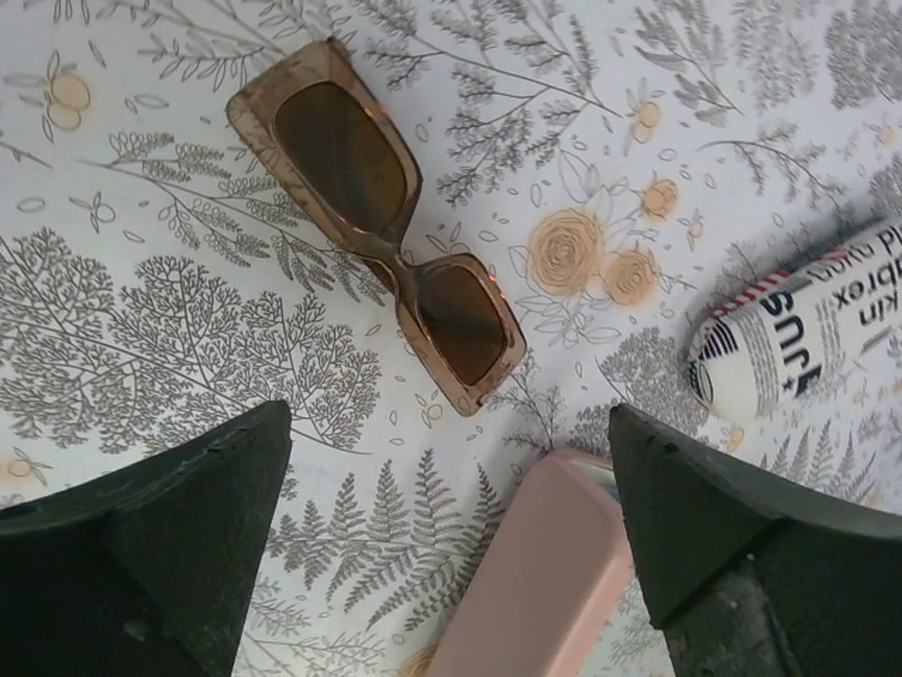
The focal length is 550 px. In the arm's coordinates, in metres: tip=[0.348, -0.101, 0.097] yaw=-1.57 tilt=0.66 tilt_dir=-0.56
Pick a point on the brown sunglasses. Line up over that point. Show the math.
Brown sunglasses: at (378, 226)
Where the gripper would land: (366, 328)
Gap right in the picture ≈ -0.001 m
Gap up in the picture ≈ 0.045 m
Picture right, in the arm's axes = (cos(yaw), sin(yaw)) = (cos(-1.57), sin(-1.57)) = (0.001, -1.000)
Picture up, in the arm's axes = (-sin(yaw), cos(yaw)) = (1.000, 0.001)
Move = gap right * picture right + gap up * picture up = -0.001 * (0.001, -1.000) + 0.045 * (1.000, 0.001) = (0.045, 0.001) m
New position = tip + move = (0.348, -0.101) + (0.045, 0.001) = (0.393, -0.100) m
Distance to move = sqrt(0.045^2 + 0.001^2) = 0.045 m
Lined up before the move (within 0.02 m)? 0.045 >= 0.02, so no
